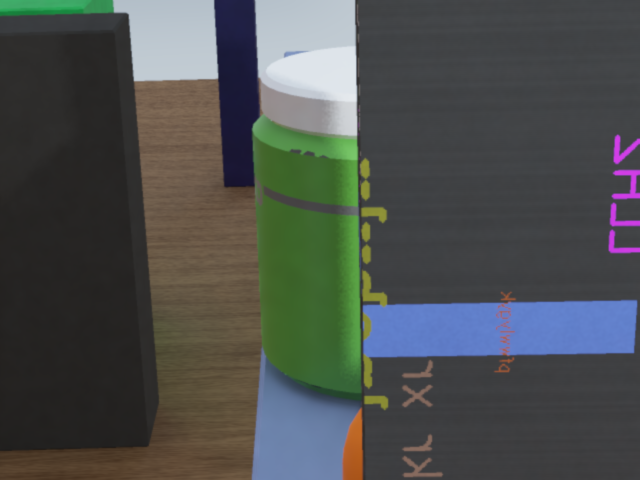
> Tell me the distance from the viewpoint to point (387,441). (in centimeters) Answer in JSON.
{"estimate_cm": 21.9}
> If I'm looking through this camera, how far away is point (546,210) in centimeters? Answer in JSON.
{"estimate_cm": 20.4}
> What distance separates point (602,265) from the camera in centimeters? Answer in JSON.
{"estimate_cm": 20.7}
